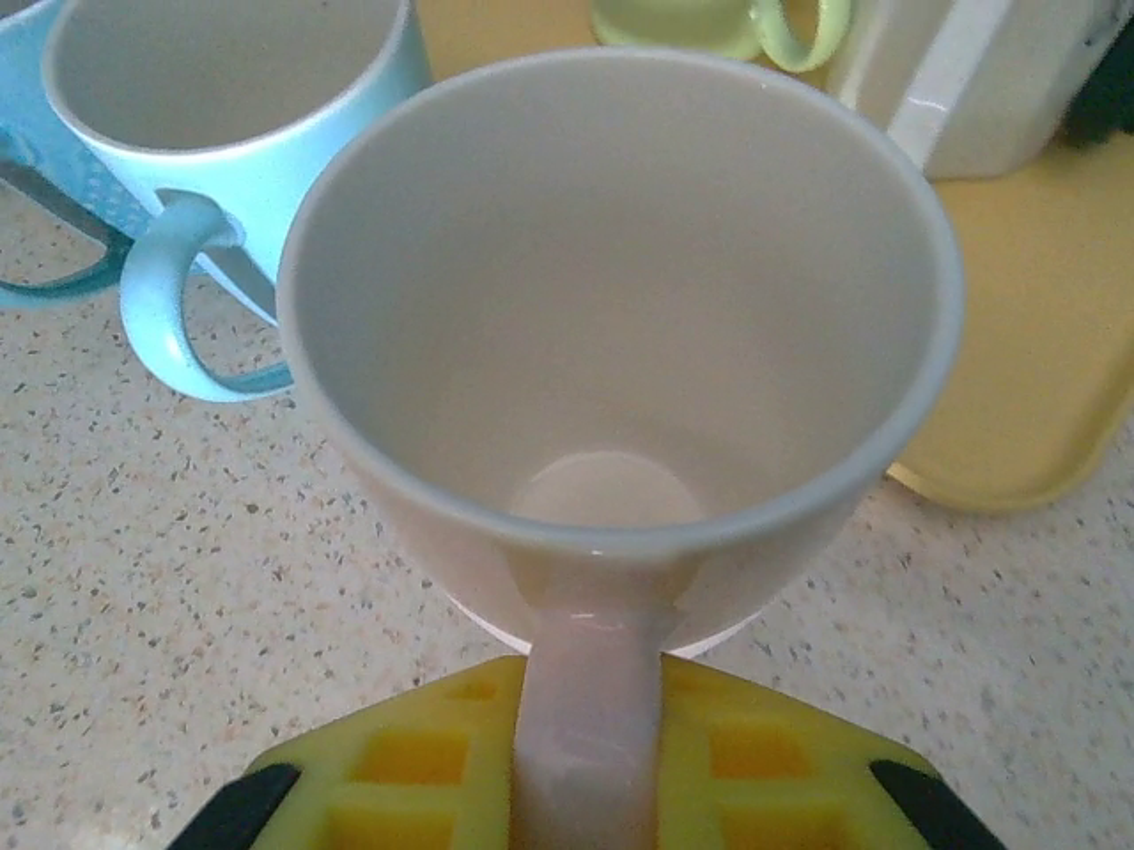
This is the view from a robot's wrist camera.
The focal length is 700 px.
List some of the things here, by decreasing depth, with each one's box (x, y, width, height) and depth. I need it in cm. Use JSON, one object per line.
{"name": "yellow tray", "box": [418, 0, 716, 512], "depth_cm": 21.3}
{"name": "white plastic container", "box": [827, 0, 307, 179], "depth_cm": 21.2}

